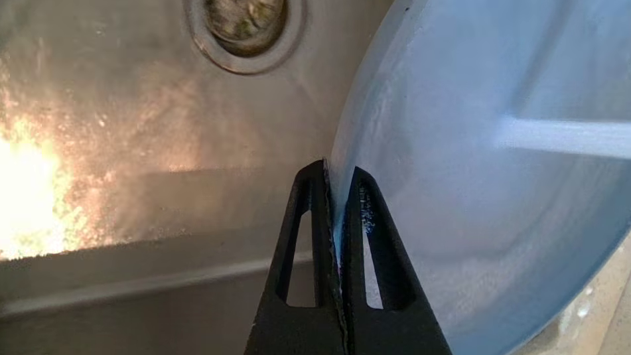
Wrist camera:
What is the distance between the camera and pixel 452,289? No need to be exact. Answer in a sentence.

From the viewpoint of this photo, pixel 452,289 is 8 inches away.

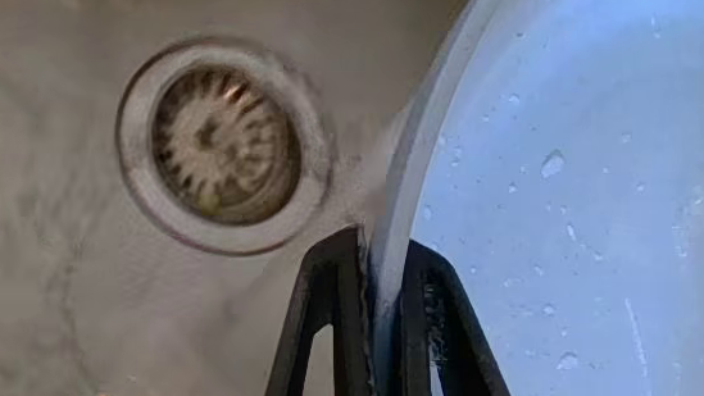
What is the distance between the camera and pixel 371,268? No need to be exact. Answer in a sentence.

From the viewpoint of this photo, pixel 371,268 is 5 inches away.

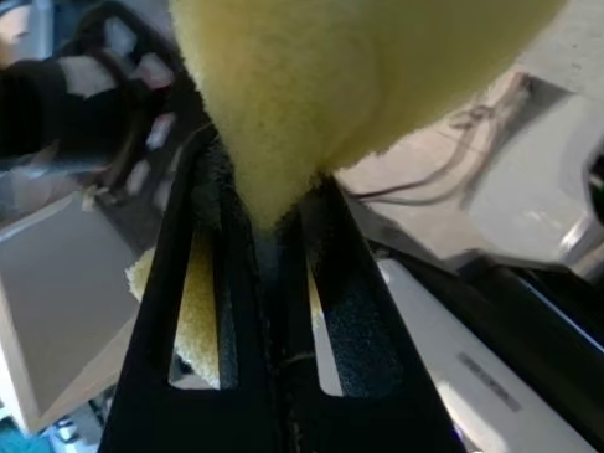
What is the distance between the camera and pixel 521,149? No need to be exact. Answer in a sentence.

From the viewpoint of this photo, pixel 521,149 is 47 inches away.

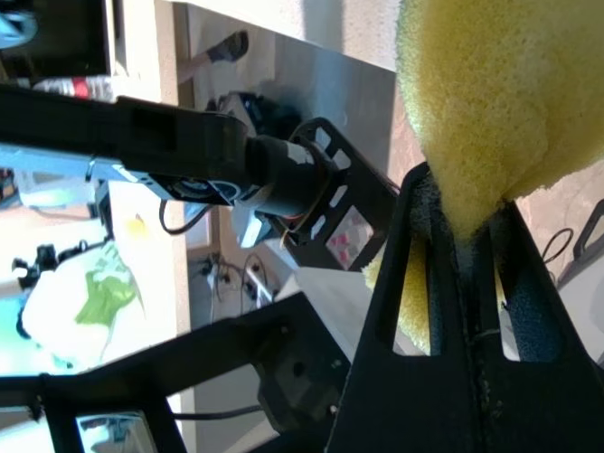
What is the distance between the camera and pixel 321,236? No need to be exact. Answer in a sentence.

From the viewpoint of this photo, pixel 321,236 is 28 inches away.

